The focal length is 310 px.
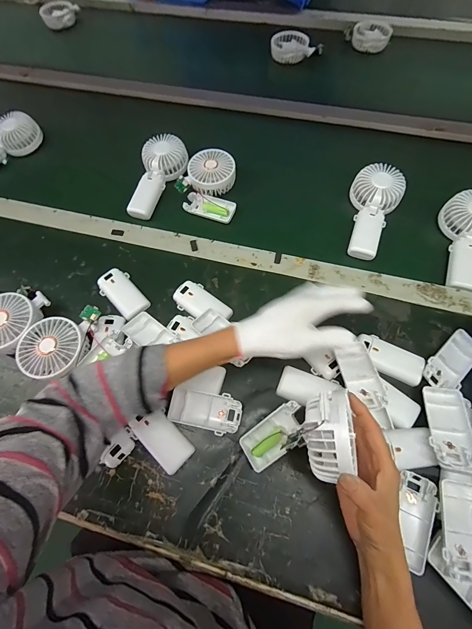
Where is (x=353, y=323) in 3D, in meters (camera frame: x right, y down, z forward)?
(0.176, 0.014, 0.463)

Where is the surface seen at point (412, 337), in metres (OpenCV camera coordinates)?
(0.261, 0.034, 0.455)

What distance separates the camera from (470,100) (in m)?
0.822

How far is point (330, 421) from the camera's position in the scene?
285mm

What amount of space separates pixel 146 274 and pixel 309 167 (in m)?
0.516

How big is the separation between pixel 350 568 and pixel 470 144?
0.766 metres

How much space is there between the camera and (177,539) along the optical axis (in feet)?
1.183

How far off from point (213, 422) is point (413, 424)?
259 millimetres

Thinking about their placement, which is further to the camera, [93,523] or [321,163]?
[321,163]

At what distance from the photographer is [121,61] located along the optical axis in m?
1.027

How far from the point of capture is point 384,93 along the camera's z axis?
86.0 cm

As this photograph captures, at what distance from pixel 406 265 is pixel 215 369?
406 mm

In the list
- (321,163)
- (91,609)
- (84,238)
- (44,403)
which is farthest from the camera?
(321,163)

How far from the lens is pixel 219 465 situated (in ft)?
1.286

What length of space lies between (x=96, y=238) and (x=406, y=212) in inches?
24.76

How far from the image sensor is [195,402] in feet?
1.361

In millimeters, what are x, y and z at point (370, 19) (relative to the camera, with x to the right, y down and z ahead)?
(361, -792, 826)

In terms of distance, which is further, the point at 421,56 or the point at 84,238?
the point at 421,56

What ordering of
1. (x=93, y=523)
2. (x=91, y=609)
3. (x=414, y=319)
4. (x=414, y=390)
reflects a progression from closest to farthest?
1. (x=91, y=609)
2. (x=93, y=523)
3. (x=414, y=390)
4. (x=414, y=319)

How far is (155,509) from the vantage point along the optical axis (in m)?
0.377

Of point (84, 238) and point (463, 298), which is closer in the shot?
point (463, 298)

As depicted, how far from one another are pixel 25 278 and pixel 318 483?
55.0 cm

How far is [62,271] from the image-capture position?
525 millimetres
